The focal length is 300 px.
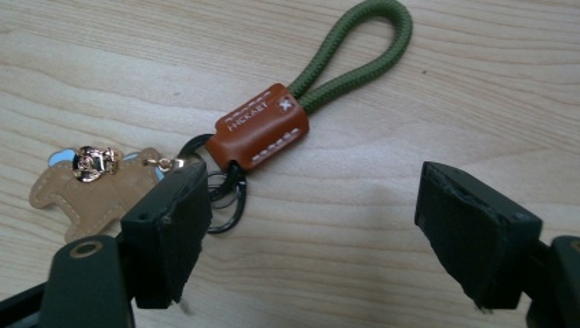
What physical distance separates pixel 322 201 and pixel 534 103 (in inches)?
3.97

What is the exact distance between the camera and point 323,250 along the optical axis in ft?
0.391

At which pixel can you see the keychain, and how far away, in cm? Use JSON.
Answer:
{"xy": [264, 126], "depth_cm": 11.4}

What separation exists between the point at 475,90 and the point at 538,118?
0.093 feet

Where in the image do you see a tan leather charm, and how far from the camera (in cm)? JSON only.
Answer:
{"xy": [88, 186], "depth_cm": 12.1}

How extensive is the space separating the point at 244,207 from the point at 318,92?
0.055 meters

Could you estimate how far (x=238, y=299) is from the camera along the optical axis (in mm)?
117

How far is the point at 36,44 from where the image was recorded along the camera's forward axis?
0.137 metres

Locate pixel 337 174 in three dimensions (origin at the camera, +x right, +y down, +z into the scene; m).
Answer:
(0.020, 0.004, 0.124)

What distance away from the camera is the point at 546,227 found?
4.67 inches

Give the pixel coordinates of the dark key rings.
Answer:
(222, 186)

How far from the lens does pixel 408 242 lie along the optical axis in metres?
0.119

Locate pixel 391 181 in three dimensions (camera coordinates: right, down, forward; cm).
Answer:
(4.2, 0.7, 12.3)

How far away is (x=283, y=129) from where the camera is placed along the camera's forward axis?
11.5 centimetres

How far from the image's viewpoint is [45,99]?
0.133m

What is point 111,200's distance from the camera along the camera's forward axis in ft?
0.393

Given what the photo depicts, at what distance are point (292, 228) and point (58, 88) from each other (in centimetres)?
12.2
